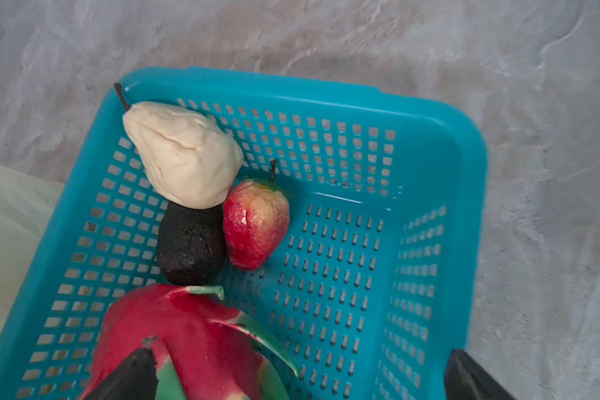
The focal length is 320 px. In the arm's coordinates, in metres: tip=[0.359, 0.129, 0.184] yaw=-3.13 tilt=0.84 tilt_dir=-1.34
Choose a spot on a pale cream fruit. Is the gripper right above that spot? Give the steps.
Pale cream fruit: pixel (182, 153)
Where the gripper would land: (357, 325)
Offset right in the picture ≈ -0.104 m
Offset up in the picture ≈ 0.103 m
Picture right, in the arm's axes = (cos(yaw), sin(yaw)) = (cos(-3.13), sin(-3.13)) = (-1.000, -0.012)
Picture up, in the arm's axes = (-sin(yaw), cos(yaw)) = (0.012, -1.000)
Move = offset right · picture right + offset up · picture up = -0.104 · (-1.000, -0.012) + 0.103 · (0.012, -1.000) = (0.105, -0.102) m
New position = tip + move = (0.359, 0.129) + (0.105, -0.102) = (0.464, 0.027) m
Distance to move = √(0.105² + (-0.102)²) = 0.146 m
Lined up (within 0.02 m)? 0.146 ≥ 0.02, so no
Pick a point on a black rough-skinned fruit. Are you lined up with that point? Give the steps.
Black rough-skinned fruit: pixel (190, 244)
Where the gripper would land: (357, 325)
Offset right in the picture ≈ -0.119 m
Offset up in the picture ≈ 0.053 m
Picture right, in the arm's axes = (cos(yaw), sin(yaw)) = (cos(-3.13), sin(-3.13)) = (-1.000, -0.012)
Picture up, in the arm's axes = (-sin(yaw), cos(yaw)) = (0.012, -1.000)
Move = offset right · picture right + offset up · picture up = -0.119 · (-1.000, -0.012) + 0.053 · (0.012, -1.000) = (0.120, -0.052) m
New position = tip + move = (0.359, 0.129) + (0.120, -0.052) = (0.479, 0.077) m
Distance to move = √(0.120² + (-0.052)²) = 0.131 m
Lined up (within 0.02 m)? 0.131 ≥ 0.02, so no
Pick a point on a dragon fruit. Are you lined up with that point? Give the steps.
Dragon fruit: pixel (197, 337)
Where the gripper would land: (357, 325)
Offset right in the picture ≈ -0.089 m
Offset up in the picture ≈ -0.004 m
Picture right, in the arm's axes = (cos(yaw), sin(yaw)) = (cos(-3.13), sin(-3.13)) = (-1.000, -0.012)
Picture up, in the arm's axes = (-sin(yaw), cos(yaw)) = (0.012, -1.000)
Move = offset right · picture right + offset up · picture up = -0.089 · (-1.000, -0.012) + (-0.004) · (0.012, -1.000) = (0.089, 0.005) m
New position = tip + move = (0.359, 0.129) + (0.089, 0.005) = (0.448, 0.134) m
Distance to move = √(0.089² + 0.005²) = 0.089 m
Lined up (within 0.02 m)? 0.089 ≥ 0.02, so no
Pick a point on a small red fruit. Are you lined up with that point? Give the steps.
Small red fruit: pixel (256, 223)
Where the gripper would land: (357, 325)
Offset right in the picture ≈ -0.068 m
Offset up in the picture ≈ 0.067 m
Picture right, in the arm's axes = (cos(yaw), sin(yaw)) = (cos(-3.13), sin(-3.13)) = (-1.000, -0.012)
Picture up, in the arm's axes = (-sin(yaw), cos(yaw)) = (0.012, -1.000)
Move = offset right · picture right + offset up · picture up = -0.068 · (-1.000, -0.012) + 0.067 · (0.012, -1.000) = (0.069, -0.066) m
New position = tip + move = (0.359, 0.129) + (0.069, -0.066) = (0.428, 0.063) m
Distance to move = √(0.069² + (-0.066)²) = 0.095 m
Lined up (within 0.02 m)? 0.095 ≥ 0.02, so no
